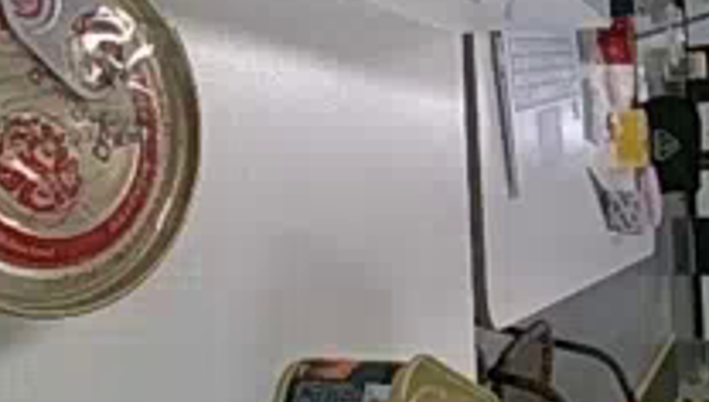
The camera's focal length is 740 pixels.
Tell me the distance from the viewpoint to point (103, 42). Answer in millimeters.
Maybe 165 mm.
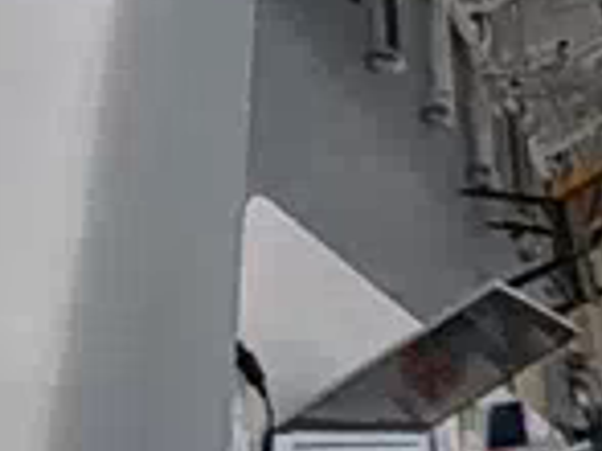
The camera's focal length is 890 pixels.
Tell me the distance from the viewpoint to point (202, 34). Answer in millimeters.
Maybe 474 mm.
